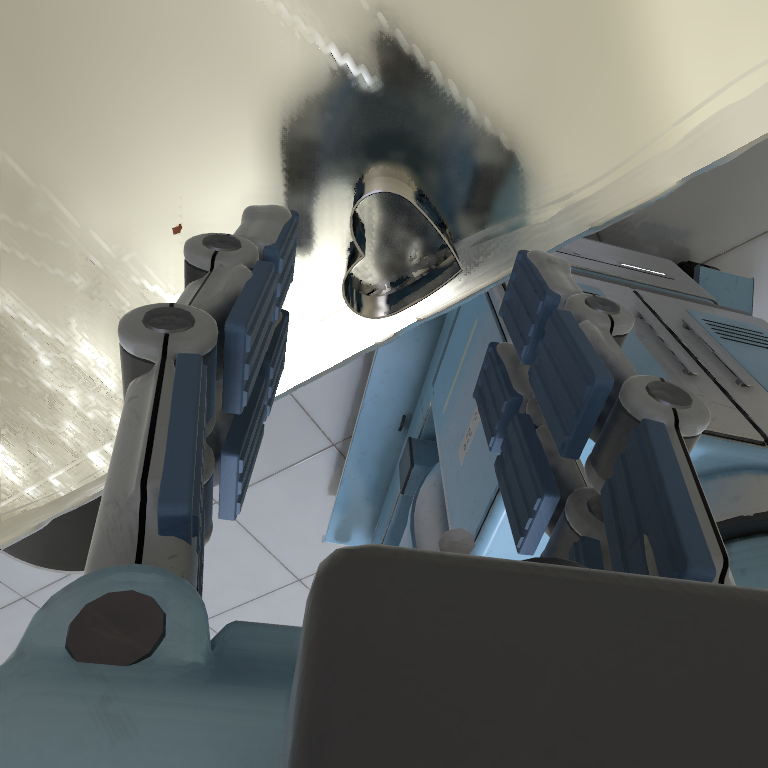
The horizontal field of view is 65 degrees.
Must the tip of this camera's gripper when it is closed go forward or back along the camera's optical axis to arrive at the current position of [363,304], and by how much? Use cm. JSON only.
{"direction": "forward", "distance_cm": 5.4}

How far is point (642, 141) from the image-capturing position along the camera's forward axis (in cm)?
18.3

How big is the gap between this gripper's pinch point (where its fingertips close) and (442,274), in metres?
0.057

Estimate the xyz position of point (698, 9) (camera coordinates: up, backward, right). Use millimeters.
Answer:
(103, -164, 87)

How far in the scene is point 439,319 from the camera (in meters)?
0.896

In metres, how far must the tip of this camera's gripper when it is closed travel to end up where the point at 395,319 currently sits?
0.067

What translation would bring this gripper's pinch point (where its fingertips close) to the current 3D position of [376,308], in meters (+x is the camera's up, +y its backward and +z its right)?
(0.016, -0.054, -0.005)

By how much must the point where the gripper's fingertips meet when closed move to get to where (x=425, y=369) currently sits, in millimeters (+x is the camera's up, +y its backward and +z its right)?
(13, -794, 63)

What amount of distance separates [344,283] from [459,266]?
3.7 cm

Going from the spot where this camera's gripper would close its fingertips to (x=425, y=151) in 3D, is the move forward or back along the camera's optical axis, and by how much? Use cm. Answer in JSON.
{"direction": "forward", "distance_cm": 3.5}

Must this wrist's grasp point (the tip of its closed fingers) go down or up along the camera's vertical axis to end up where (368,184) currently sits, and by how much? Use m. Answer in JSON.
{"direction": "up", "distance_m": 0.052}

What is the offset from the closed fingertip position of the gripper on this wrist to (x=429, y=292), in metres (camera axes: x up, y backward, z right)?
(0.020, -0.044, 0.012)

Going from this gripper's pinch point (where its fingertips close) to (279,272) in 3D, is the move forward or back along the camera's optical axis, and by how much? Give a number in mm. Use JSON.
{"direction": "back", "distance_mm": 19}

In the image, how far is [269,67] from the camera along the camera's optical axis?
0.561 feet

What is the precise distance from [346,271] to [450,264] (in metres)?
0.035

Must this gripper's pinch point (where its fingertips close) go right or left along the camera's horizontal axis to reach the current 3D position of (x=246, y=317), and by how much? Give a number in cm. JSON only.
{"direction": "left", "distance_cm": 2.6}

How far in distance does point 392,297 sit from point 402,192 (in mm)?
40

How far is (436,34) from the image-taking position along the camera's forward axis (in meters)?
0.167

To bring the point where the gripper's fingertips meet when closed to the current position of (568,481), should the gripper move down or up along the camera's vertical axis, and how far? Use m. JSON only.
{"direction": "down", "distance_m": 0.030}

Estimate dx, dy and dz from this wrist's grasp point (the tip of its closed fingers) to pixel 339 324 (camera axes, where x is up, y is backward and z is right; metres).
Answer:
(0.012, -0.067, -0.019)
